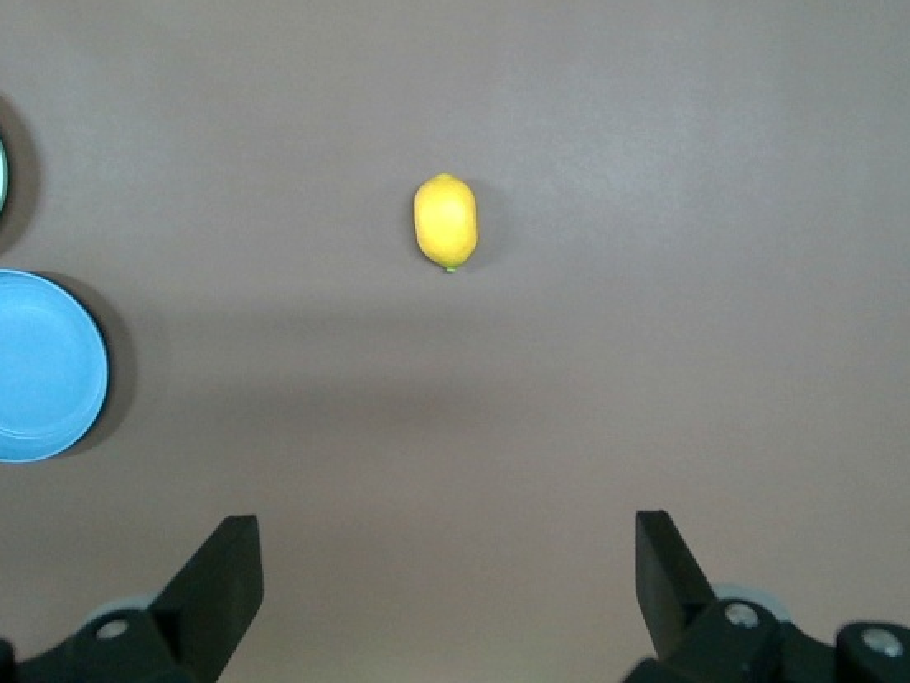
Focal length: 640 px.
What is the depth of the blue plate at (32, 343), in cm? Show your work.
True span ≈ 19.4 cm
Edges: (34, 274), (34, 459)
Span in pixels = 459 − 274 = 185 px
Depth = focal length × true span ÷ span in pixels = 640 × 19.4 ÷ 185 = 67.1 cm
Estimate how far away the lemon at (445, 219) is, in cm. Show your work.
True span ≈ 9.0 cm
Edges: (445, 174), (445, 269)
Span in pixels = 269 − 174 = 95 px
Depth = focal length × true span ÷ span in pixels = 640 × 9.0 ÷ 95 = 60.6 cm
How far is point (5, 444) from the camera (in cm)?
66.5
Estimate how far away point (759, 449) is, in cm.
66.0
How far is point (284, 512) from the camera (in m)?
0.680
